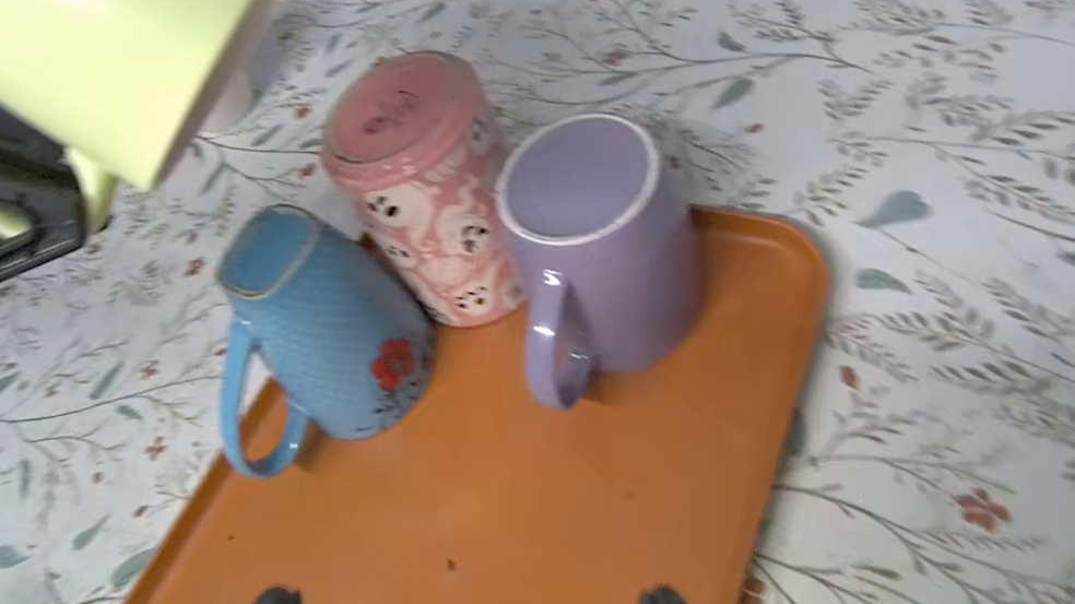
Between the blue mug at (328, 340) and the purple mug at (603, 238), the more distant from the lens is the blue mug.
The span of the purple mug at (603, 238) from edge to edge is 8.2 cm.
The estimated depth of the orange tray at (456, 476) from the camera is 35.4 cm.
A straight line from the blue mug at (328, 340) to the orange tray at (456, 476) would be 8.7 cm long.
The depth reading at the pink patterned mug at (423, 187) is 33.4 cm.
